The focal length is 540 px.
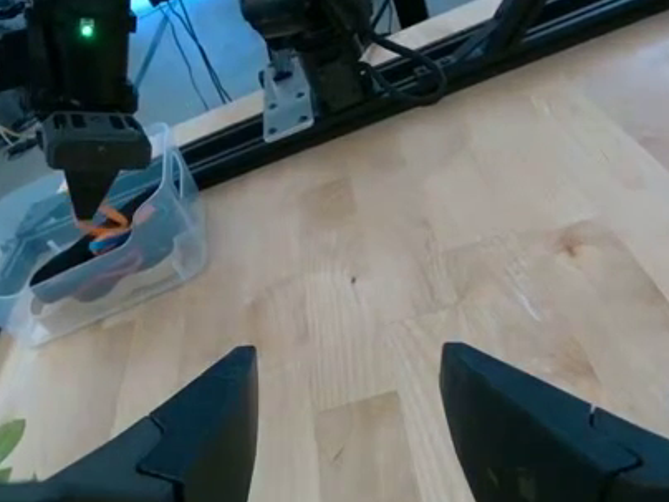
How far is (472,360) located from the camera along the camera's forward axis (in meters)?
0.10

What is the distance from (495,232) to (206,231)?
242 millimetres

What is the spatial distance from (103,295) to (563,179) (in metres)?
0.34

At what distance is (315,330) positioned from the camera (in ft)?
1.10

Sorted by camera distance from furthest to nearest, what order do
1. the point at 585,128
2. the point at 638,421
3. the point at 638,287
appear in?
the point at 585,128 > the point at 638,287 > the point at 638,421

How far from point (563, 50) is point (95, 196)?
0.40m

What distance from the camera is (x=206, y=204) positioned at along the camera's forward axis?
49.5 centimetres

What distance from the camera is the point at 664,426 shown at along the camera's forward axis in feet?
0.75

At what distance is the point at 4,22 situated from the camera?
0.950ft

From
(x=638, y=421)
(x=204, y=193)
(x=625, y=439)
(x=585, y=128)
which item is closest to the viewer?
(x=625, y=439)

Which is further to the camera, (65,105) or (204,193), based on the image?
(204,193)

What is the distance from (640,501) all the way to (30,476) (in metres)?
0.37

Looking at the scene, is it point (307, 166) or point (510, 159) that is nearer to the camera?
point (510, 159)

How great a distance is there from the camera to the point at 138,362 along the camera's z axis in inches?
14.57

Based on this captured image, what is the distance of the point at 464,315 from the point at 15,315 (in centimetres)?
34.2

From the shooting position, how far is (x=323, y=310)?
345mm

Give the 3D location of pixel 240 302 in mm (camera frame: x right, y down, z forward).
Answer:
(-67, 37, 380)

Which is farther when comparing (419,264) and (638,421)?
(419,264)

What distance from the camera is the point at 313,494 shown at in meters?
0.26

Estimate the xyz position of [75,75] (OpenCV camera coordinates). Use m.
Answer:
(-0.151, -0.102, 0.303)

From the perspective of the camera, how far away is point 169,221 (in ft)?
1.31

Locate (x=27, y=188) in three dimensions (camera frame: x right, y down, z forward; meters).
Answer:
(-0.307, -0.063, 0.514)

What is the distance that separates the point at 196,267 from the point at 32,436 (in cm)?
16.7
